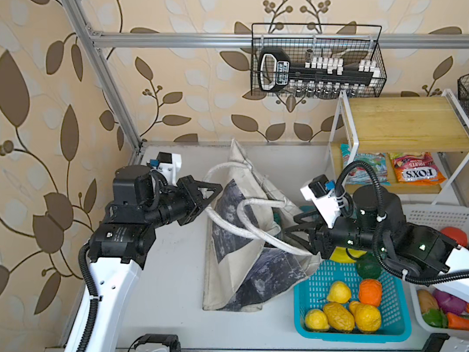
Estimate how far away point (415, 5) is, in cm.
87.5
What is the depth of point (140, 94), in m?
1.097
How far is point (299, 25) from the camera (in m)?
0.916
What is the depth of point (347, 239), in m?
0.573
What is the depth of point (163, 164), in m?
0.648
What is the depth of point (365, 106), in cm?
87.4
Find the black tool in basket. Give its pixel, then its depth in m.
(276, 72), 0.854 m
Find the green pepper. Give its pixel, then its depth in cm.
(435, 317), 78.6 cm
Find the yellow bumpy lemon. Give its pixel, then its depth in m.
(337, 316), 0.792 m
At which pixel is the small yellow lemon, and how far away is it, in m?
(316, 319), 0.781 m
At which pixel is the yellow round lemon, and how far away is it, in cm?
(368, 318), 77.5 cm
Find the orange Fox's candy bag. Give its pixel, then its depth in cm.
(411, 169), 90.6 cm
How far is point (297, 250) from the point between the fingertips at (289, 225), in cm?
5.7
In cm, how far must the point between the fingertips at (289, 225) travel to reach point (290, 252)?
5.8
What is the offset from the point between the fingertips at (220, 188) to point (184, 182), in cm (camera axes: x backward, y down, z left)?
9.3, -1.3, 5.3
